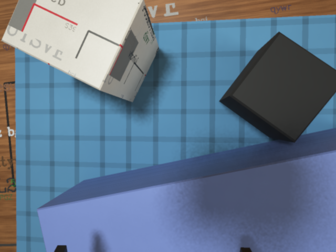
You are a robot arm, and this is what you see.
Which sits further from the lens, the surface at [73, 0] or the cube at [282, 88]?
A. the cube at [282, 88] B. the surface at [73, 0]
A

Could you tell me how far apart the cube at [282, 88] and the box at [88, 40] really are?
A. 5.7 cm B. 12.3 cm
B

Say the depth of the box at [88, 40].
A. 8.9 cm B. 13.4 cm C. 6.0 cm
B

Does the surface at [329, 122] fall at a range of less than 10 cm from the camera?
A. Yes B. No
B

